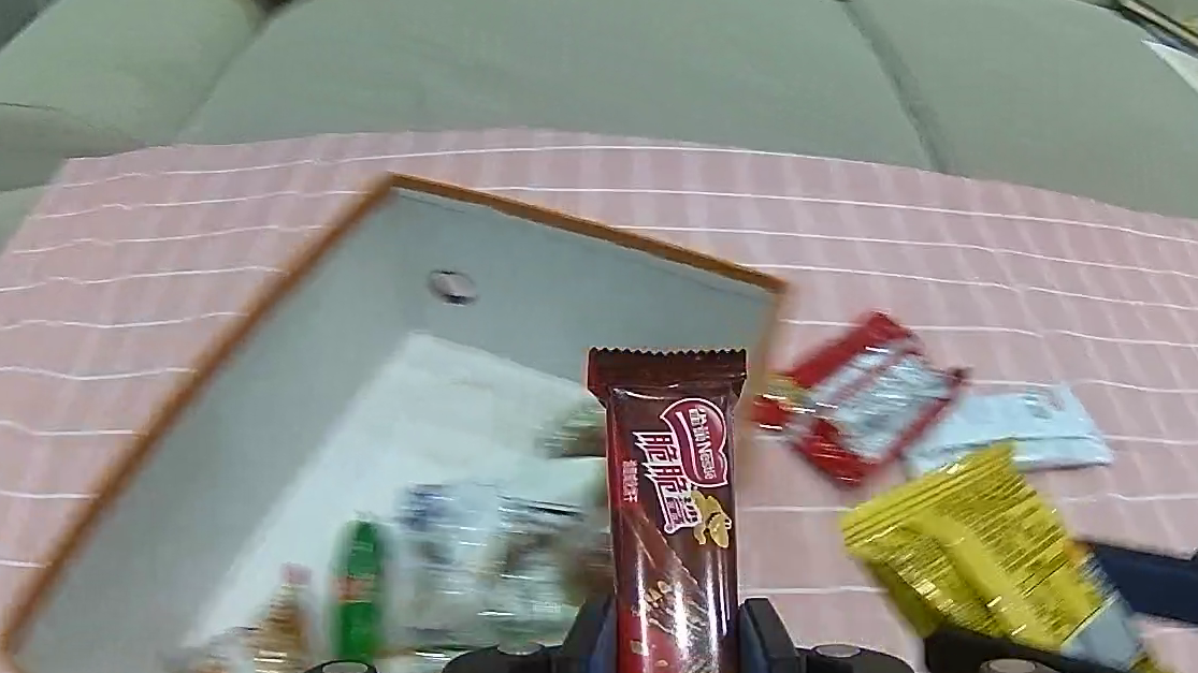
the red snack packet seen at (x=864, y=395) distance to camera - 0.43 m.
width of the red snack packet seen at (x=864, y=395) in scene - 0.08 m.
